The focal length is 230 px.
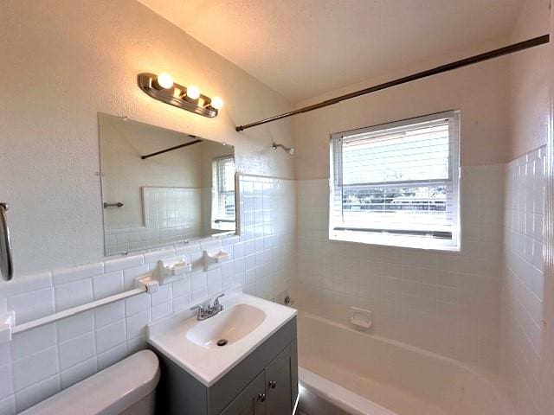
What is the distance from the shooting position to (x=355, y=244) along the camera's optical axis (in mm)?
1971

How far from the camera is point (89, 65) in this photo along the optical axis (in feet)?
3.09

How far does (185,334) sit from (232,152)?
1.11 meters

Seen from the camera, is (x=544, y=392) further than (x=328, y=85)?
No

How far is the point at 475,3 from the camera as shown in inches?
44.7

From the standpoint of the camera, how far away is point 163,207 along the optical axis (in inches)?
47.5

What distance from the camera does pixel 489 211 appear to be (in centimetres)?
148

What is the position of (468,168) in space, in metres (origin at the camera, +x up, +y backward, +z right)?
(0.26, -1.53, 1.28)

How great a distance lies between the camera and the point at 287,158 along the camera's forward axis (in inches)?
84.7

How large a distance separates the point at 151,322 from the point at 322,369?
5.06 ft

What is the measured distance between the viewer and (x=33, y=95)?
2.66 ft

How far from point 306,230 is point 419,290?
101 centimetres

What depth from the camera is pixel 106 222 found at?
1.00 metres

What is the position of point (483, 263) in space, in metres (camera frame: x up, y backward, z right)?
(-0.37, -1.52, 1.37)

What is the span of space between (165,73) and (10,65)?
1.79 feet

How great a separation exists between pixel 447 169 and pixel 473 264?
0.68 meters

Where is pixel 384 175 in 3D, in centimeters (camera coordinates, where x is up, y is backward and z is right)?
(27, -188, 88)

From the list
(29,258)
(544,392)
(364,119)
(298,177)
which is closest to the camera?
(544,392)

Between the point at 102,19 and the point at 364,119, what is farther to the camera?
the point at 364,119

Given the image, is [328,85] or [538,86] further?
[328,85]

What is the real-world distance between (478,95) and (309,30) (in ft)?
3.84

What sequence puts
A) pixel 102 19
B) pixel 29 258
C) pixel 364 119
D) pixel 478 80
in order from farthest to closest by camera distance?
pixel 364 119 > pixel 478 80 > pixel 102 19 > pixel 29 258

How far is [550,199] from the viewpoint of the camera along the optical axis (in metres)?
0.52
